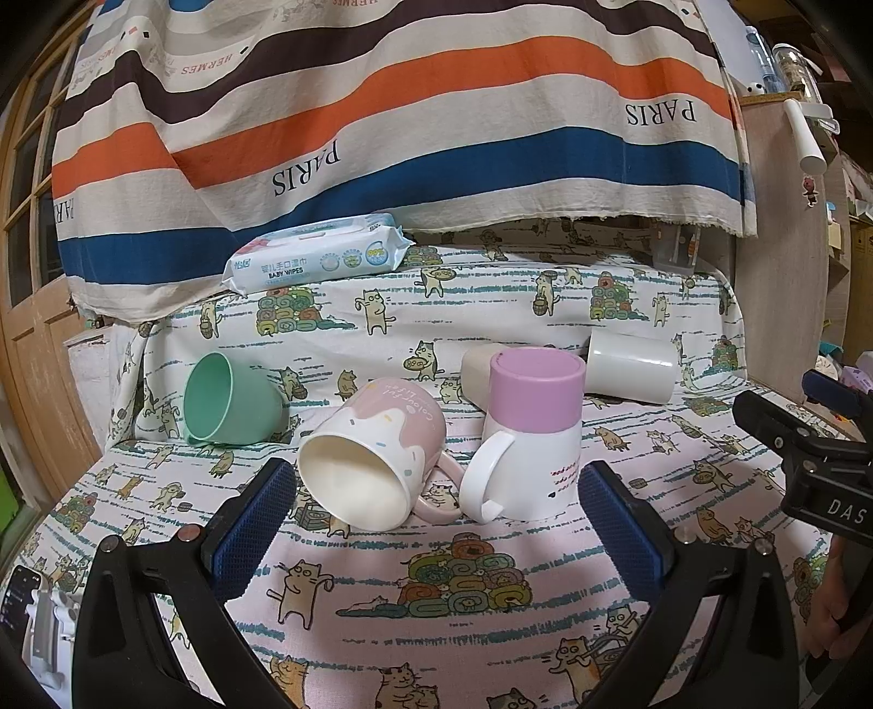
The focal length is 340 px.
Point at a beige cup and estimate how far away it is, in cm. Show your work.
Position in the image: (480, 367)
Edge pixels: (468, 401), (489, 343)
Size in pixels = √((489 − 468)² + (401 − 343)²) = 62 px
Actual size ≈ 6.7 cm
Distance from the camera = focal length × actual size / size in pixels = 340 × 6.7 / 62 = 36.7 cm
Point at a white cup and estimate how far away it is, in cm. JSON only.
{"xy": [633, 367], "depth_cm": 33.0}
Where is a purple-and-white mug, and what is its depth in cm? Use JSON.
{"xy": [532, 431], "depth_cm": 19.4}
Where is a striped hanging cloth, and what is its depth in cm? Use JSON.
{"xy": [381, 109], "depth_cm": 32.5}
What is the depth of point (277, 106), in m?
0.292
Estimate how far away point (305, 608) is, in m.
0.146
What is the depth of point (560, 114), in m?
0.285
